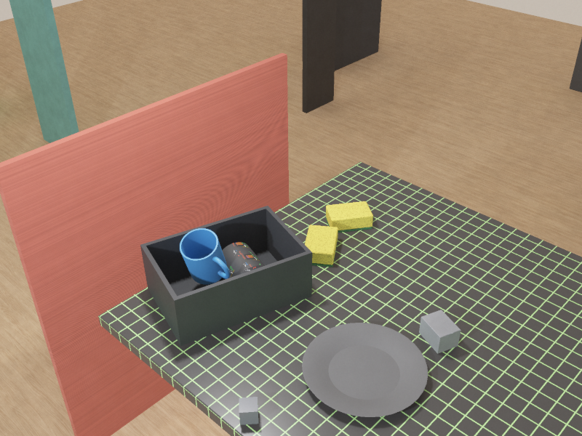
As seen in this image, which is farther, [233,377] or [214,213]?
[214,213]

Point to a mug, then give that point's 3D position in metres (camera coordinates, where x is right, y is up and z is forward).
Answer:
[202, 248], at (-0.188, -0.064, 1.414)

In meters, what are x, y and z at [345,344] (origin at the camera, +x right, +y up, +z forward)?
(0.108, -0.248, 1.305)

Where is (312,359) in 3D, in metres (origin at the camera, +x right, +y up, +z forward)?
(0.041, -0.269, 1.263)

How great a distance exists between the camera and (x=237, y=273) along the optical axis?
4.530 ft

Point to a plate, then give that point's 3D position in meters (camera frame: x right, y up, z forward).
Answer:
[364,370], at (0.139, -0.287, 1.253)

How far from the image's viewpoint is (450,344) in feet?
4.243

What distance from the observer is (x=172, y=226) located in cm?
187.5

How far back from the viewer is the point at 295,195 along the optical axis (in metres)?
3.142

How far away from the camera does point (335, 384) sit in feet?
4.017

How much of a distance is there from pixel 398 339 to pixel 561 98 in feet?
10.506

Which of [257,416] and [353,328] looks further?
[353,328]

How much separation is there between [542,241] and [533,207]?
5.080ft

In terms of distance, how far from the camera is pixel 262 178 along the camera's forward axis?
6.849 feet

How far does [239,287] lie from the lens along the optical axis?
1312 mm

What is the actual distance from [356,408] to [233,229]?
0.504 m

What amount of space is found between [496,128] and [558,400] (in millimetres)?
2713

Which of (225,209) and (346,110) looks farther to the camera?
(346,110)

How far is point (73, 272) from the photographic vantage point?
168.0 centimetres
